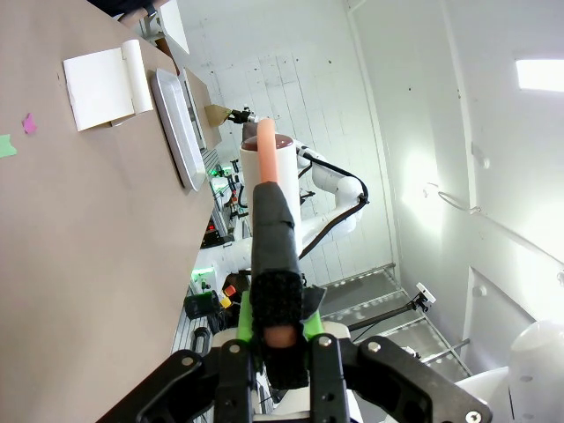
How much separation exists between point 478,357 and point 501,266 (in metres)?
1.188

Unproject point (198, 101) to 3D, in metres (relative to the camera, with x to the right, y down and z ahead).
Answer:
(-0.690, -0.974, 2.271)

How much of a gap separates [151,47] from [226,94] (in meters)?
3.317

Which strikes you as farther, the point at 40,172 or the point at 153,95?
the point at 153,95

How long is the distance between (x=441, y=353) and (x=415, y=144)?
7.521 ft

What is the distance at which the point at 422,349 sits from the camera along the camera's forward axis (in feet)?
10.382

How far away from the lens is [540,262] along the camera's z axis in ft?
5.508

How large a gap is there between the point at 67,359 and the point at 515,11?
7.899ft

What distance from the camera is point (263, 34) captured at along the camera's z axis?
362.8cm

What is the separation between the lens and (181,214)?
74.8 cm

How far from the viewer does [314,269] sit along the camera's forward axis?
15.345 ft

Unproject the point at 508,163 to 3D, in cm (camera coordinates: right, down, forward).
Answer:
(158.3, -46.1, 188.2)

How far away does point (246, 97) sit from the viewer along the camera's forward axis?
3875 mm

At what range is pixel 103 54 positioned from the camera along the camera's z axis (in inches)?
13.35

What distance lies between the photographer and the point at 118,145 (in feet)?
1.514

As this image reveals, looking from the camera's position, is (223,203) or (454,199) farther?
(454,199)

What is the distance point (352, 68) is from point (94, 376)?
4.436 meters

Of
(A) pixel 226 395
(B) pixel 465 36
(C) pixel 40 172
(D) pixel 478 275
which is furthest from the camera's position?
(D) pixel 478 275

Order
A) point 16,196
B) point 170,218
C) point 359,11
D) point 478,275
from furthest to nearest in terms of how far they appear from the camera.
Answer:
point 359,11
point 478,275
point 170,218
point 16,196

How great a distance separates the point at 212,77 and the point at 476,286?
12.776ft

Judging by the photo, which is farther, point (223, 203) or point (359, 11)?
point (359, 11)

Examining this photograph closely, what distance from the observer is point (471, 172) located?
232.4 centimetres

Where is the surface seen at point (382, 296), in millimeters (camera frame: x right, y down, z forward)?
(1351, 980, 4322)
